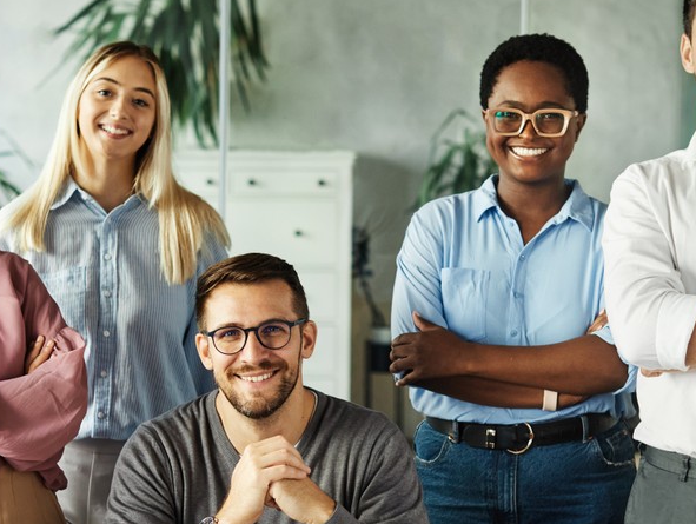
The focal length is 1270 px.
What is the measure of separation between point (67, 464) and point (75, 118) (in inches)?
29.8

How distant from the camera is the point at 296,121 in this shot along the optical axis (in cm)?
408

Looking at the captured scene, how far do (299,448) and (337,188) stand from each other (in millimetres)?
2046

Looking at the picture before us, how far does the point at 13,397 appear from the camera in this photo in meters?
2.22

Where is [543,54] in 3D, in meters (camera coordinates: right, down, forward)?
(0.42, -0.45, 2.76)

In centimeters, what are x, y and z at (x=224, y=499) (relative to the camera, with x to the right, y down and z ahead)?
(-20, 39, 207)

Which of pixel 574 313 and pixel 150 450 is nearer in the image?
pixel 150 450

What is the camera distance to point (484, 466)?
255 centimetres

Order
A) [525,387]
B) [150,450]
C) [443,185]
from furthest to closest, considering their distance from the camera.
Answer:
[443,185]
[525,387]
[150,450]

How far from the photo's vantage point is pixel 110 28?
13.4ft

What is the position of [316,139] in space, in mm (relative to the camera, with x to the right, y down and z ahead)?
(-102, -391, 4088)

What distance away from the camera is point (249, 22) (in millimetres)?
4080

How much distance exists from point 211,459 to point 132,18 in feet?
7.63

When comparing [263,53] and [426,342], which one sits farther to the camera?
[263,53]

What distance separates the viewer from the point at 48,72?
4.07 meters

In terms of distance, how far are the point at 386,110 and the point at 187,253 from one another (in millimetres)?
1497

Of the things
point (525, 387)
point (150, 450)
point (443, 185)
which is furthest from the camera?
point (443, 185)

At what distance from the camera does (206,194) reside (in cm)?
405

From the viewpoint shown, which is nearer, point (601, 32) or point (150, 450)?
point (150, 450)

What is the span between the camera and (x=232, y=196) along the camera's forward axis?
4.06m

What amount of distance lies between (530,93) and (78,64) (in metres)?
1.88

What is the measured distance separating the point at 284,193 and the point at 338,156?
21 cm

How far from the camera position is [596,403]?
8.59 feet
